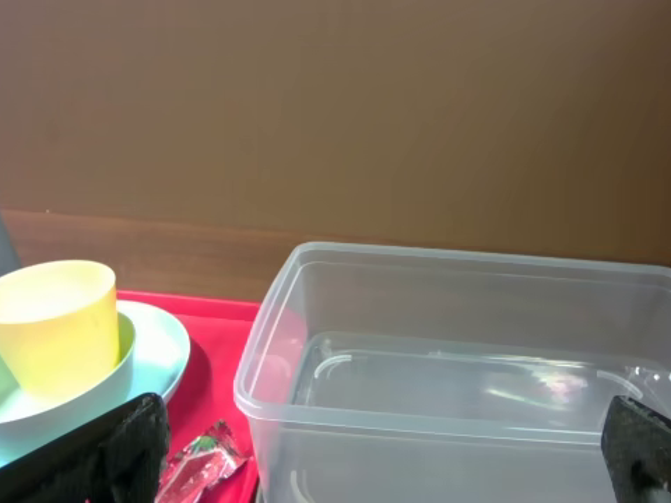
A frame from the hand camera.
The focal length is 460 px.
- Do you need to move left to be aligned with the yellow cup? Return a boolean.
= true
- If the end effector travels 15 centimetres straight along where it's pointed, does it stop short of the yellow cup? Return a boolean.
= true
